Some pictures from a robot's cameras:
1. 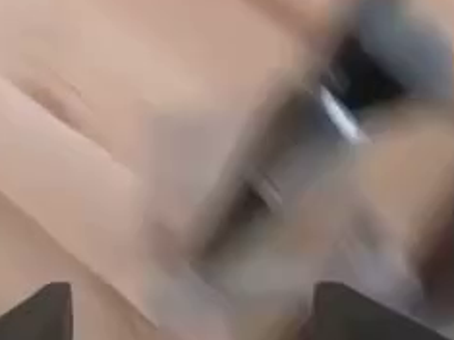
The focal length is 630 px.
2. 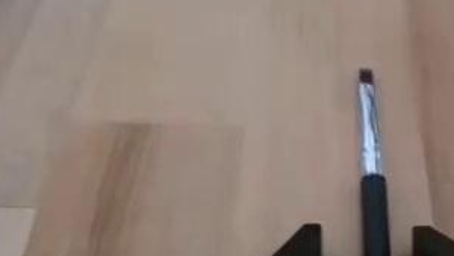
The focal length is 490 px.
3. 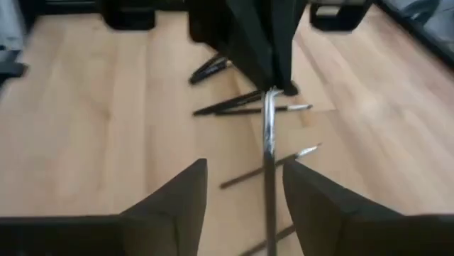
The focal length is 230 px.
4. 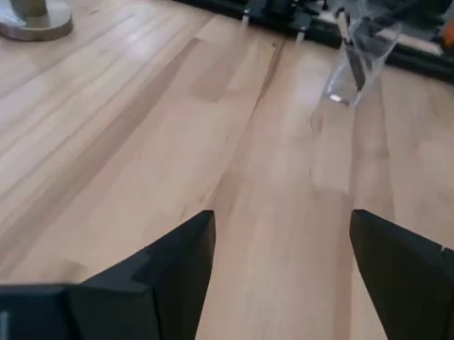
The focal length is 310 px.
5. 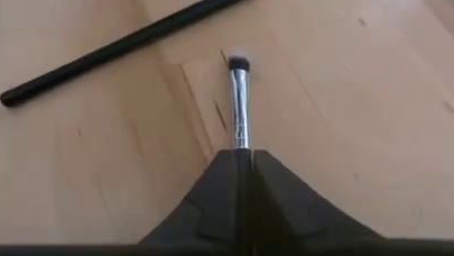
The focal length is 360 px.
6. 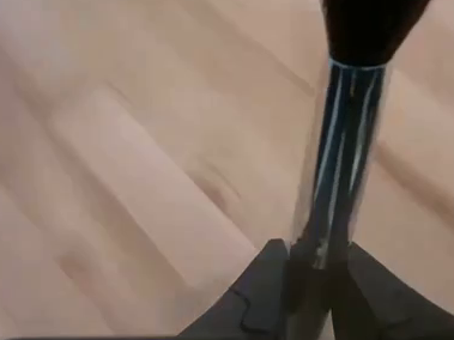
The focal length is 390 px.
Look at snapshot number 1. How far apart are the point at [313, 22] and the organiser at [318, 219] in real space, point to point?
Estimated: 7.9cm.
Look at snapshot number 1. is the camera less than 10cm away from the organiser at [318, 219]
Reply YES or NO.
NO
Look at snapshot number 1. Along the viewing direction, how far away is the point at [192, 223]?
It's roughly 26.4cm from the lens.
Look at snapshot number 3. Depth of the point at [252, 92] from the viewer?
Estimated at 34.3cm.
